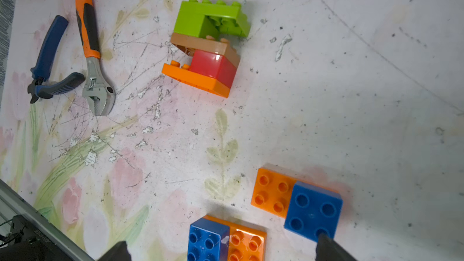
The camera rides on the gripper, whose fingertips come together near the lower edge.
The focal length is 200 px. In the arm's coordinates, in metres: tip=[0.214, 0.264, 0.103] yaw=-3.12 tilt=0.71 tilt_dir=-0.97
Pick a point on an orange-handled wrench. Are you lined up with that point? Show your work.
Orange-handled wrench: at (92, 52)
Where the gripper would land, going straight down: (263, 212)
Error right in the image ≈ -0.238 m
Error up in the image ≈ 0.183 m
Image right, in the arm's axes = (cos(yaw), sin(yaw)) = (cos(-3.12), sin(-3.12)) = (-1.000, -0.022)
Image up, in the arm's axes = (-sin(yaw), cos(yaw)) = (0.022, -1.000)
Move = error right × image right + error up × image up = -0.238 × (-1.000, -0.022) + 0.183 × (0.022, -1.000) = (0.242, -0.178) m
Goal = tip + move = (0.214, 0.264) + (0.242, -0.178) = (0.456, 0.086) m
Distance to move = √(0.242² + (-0.178)²) = 0.300 m
Lined up (within 0.02 m)? 0.300 ≥ 0.02, so no
